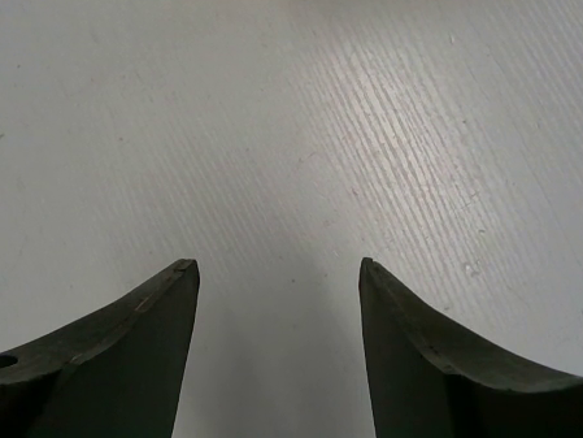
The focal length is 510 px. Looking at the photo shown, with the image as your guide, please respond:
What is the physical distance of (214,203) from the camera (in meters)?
0.279

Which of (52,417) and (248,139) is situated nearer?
(52,417)

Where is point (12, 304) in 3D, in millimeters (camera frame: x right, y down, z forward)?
(-160, 49, 291)

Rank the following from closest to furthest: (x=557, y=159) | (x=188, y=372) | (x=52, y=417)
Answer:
(x=52, y=417)
(x=557, y=159)
(x=188, y=372)

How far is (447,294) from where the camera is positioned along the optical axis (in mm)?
264

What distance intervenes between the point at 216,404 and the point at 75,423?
218 millimetres

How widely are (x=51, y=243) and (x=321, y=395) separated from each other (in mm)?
173

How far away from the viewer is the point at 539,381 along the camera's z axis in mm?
66

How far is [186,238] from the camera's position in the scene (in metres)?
0.280

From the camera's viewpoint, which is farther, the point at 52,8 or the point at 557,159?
the point at 52,8

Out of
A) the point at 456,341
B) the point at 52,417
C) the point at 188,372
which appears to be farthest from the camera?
the point at 188,372

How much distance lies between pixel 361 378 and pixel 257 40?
19.0 cm

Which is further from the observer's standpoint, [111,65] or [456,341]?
[111,65]

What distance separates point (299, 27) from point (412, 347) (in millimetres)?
228

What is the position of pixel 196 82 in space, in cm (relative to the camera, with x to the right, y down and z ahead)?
(-5.2, -7.5, 28.1)

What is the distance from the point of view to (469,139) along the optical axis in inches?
10.38

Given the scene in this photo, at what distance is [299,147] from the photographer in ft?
0.898

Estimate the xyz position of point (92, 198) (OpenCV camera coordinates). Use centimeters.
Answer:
(-11.2, -1.2, 28.7)

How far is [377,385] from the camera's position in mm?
119

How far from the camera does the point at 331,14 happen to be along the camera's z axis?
273 mm

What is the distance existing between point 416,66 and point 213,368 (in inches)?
7.67

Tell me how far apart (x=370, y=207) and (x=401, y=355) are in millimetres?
181

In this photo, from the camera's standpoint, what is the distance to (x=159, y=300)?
0.111m
